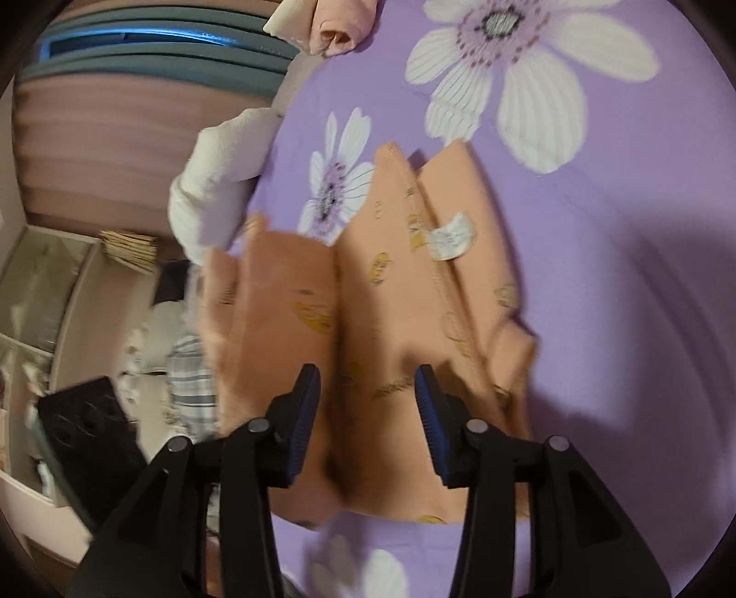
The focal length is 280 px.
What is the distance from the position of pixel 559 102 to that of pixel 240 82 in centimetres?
127.4

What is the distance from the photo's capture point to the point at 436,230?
13.8cm

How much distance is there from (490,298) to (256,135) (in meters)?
0.514

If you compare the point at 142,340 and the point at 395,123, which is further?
the point at 142,340

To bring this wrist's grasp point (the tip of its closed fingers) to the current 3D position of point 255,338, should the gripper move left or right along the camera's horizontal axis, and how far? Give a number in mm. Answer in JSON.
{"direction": "left", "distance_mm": 66}

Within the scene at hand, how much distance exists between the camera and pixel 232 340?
148 millimetres

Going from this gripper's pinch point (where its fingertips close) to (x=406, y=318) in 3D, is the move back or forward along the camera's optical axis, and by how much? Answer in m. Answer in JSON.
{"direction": "forward", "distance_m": 0.021}

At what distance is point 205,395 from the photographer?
88.9 cm

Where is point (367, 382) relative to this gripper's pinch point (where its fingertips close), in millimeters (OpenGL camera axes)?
(-2, -14, -42)

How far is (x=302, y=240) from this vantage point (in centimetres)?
20.8

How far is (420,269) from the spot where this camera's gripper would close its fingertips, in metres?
0.059

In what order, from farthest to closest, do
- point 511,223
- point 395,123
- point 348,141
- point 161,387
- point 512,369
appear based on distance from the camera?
point 161,387 → point 348,141 → point 395,123 → point 511,223 → point 512,369

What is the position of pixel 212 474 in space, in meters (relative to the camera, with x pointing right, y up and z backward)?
(-0.048, -0.053, -0.064)

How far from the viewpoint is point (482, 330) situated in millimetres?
108

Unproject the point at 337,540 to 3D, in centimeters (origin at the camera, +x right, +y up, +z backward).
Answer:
(-3.1, -23.2, -19.9)

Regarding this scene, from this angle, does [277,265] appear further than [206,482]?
Yes

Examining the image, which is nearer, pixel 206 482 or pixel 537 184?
pixel 206 482

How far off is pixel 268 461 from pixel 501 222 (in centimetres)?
13.8

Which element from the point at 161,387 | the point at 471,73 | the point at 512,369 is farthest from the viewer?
the point at 161,387

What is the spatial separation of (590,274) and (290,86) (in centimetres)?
88.5

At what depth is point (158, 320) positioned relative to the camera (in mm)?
1249

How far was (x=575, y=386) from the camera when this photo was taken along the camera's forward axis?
8.3 centimetres

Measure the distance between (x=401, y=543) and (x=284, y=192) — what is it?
21.06 inches

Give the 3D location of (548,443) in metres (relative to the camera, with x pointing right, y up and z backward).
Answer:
(0.054, -0.043, -0.065)

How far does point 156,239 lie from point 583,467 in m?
1.910

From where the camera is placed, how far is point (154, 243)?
1307 millimetres

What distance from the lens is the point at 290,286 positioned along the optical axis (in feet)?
0.595
